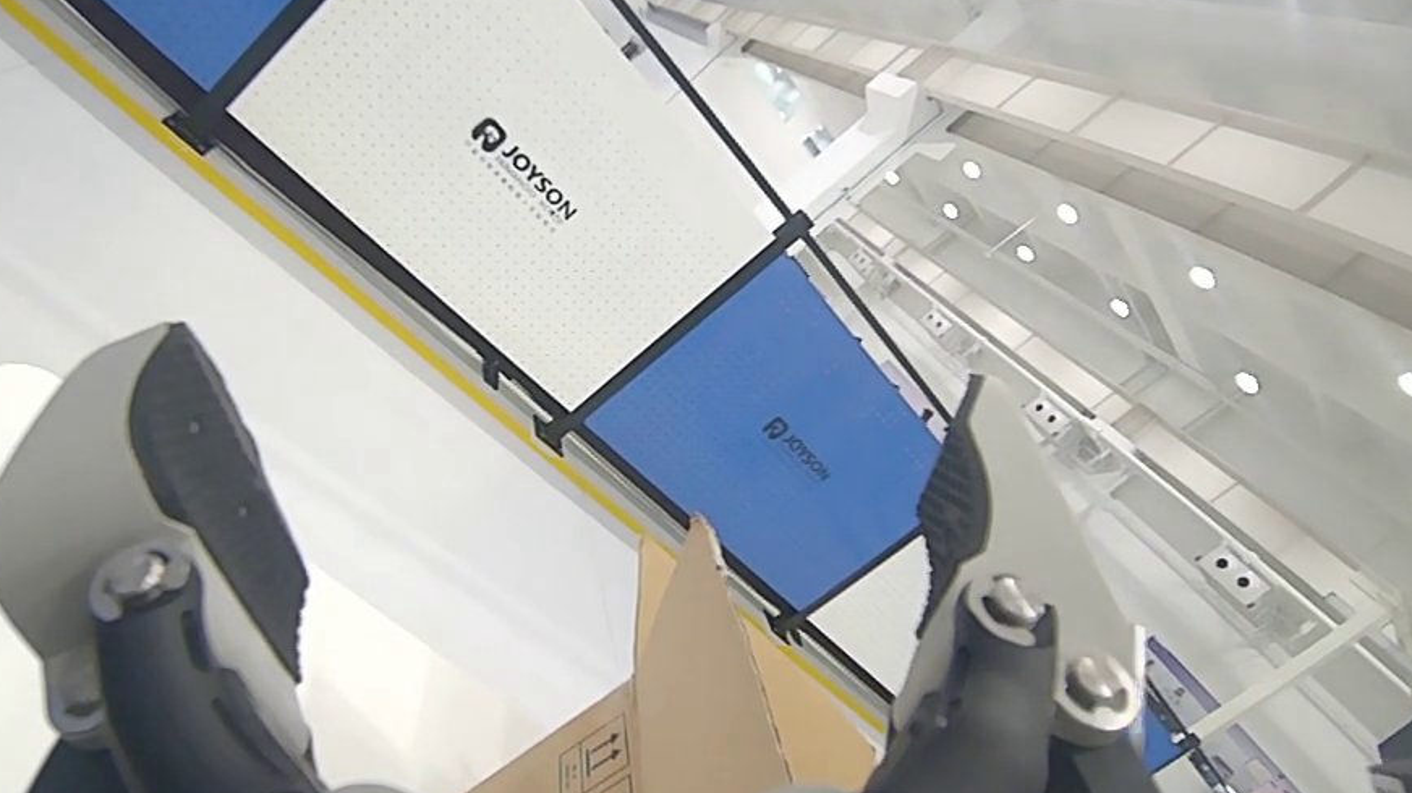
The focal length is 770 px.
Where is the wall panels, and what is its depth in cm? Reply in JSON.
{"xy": [408, 42], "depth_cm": 209.5}
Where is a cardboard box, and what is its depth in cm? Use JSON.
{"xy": [586, 782], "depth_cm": 39.7}
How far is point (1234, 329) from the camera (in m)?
8.41
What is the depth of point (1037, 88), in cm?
978.3
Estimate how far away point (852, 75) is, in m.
10.28
